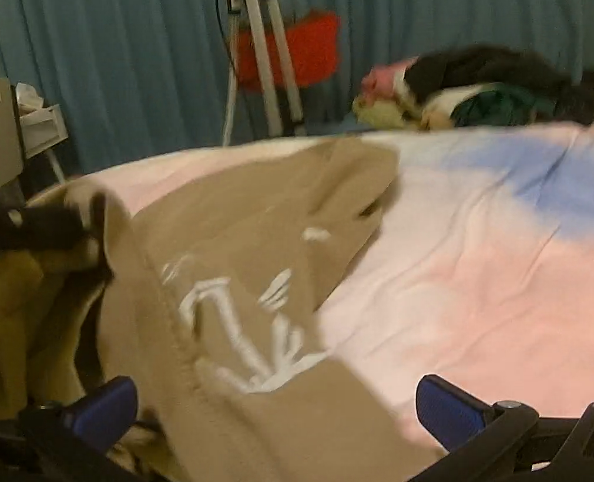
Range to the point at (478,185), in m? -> 0.410 metres
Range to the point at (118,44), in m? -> 1.501 metres
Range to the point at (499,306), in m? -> 0.267 metres
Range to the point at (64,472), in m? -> 0.058 metres
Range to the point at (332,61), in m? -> 1.161 metres
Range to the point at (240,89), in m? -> 1.182 metres
